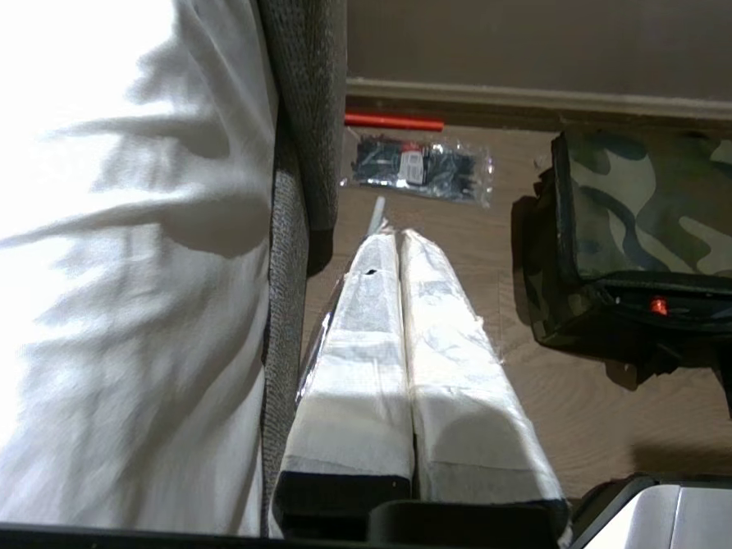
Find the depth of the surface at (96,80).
Approximately 6.7 inches.
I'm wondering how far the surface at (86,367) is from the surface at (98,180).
Approximately 2.3 inches.
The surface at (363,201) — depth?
Approximately 31.2 inches.
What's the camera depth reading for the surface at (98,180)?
Approximately 6.5 inches.
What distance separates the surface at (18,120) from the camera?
Approximately 6.1 inches.
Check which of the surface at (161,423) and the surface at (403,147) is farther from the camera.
The surface at (403,147).
